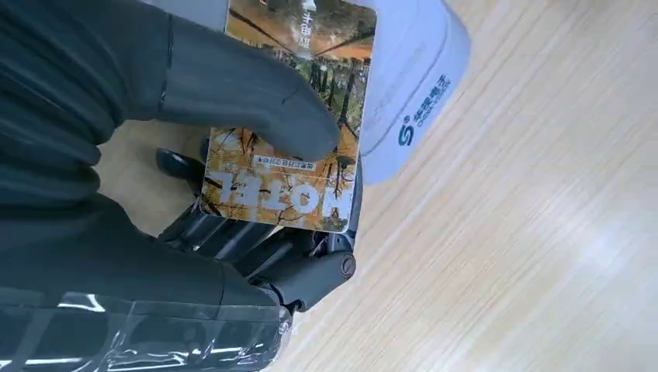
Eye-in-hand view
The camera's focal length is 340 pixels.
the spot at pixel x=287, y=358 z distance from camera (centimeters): 19.6
